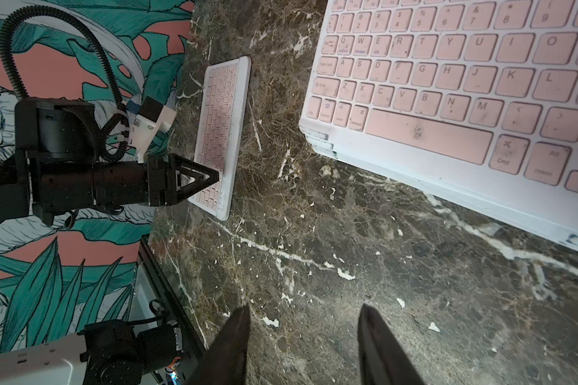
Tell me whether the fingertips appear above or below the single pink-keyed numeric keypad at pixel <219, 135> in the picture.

below

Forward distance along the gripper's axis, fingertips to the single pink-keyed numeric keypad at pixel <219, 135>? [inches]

14.3 in

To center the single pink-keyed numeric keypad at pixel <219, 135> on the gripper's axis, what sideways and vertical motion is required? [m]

left by 0.141 m and down by 0.074 m

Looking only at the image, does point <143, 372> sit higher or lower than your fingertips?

lower

